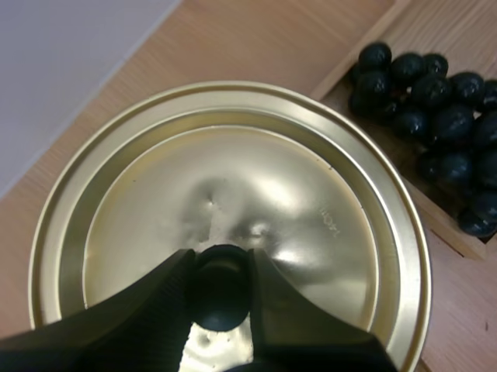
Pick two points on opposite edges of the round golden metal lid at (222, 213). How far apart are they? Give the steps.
Physical span ≈ 16.8 cm
Edges: (51, 193), (424, 238)
Span in the image = √((424 - 51)² + (238 - 193)²) = 376 px
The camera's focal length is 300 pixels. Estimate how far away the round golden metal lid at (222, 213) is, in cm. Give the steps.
Depth = focal length × physical span / span in the image = 300 × 16.8 / 376 = 13.4 cm
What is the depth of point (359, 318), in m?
0.14
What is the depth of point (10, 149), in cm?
26.1
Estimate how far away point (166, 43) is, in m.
0.26
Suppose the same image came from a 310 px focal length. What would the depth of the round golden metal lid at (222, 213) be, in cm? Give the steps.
Depth = focal length × physical span / span in the image = 310 × 16.8 / 376 = 13.9 cm
